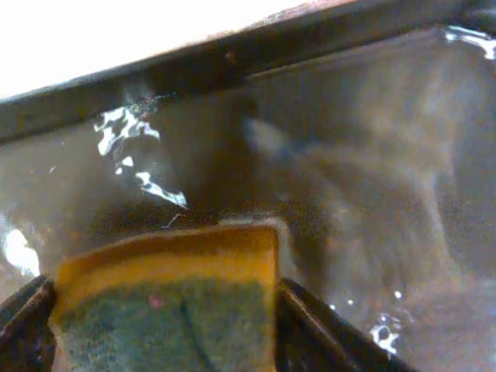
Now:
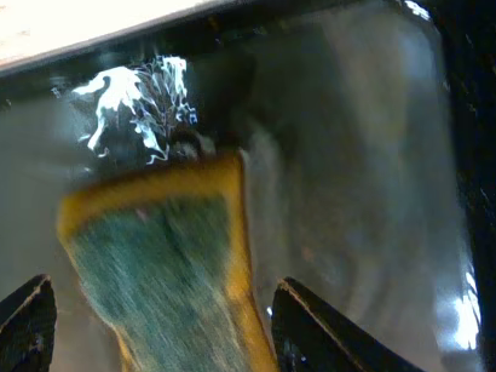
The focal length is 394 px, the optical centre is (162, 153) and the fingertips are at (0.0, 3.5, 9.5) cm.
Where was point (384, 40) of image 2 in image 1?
[439, 77]
